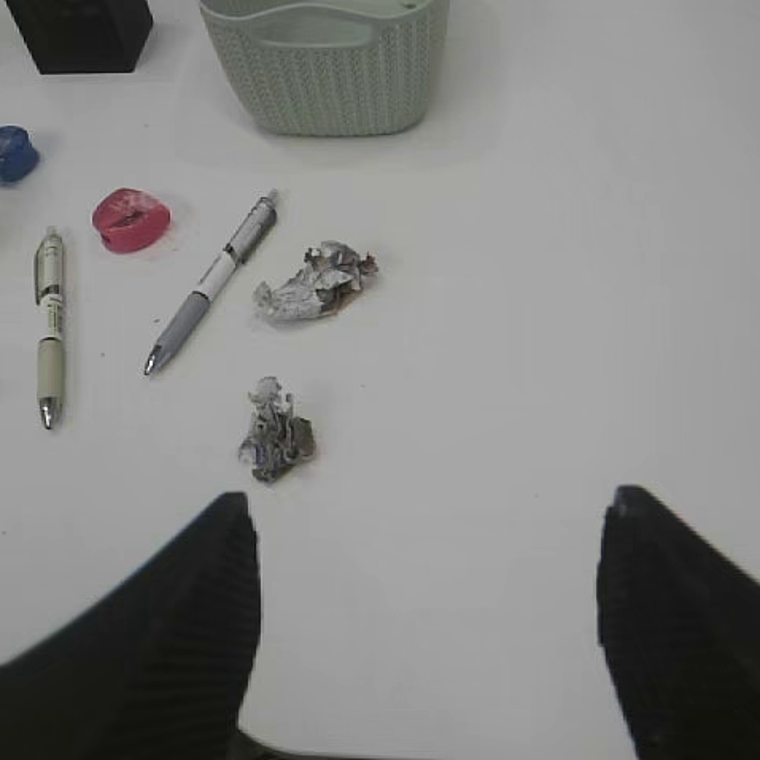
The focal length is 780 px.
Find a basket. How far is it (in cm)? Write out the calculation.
Pixel: (336, 67)
Endpoints: (223, 66), (438, 66)
Apparent span = 438 − 223 = 215 px
Real span ≈ 13.4 cm
Distance = focal length × real span / apparent span = 780 × 13.4 / 215 = 48.6 cm
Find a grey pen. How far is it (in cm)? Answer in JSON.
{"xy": [261, 218], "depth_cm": 47.5}
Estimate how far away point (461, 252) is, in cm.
46.3
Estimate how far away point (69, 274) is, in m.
0.464
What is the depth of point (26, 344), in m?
0.432
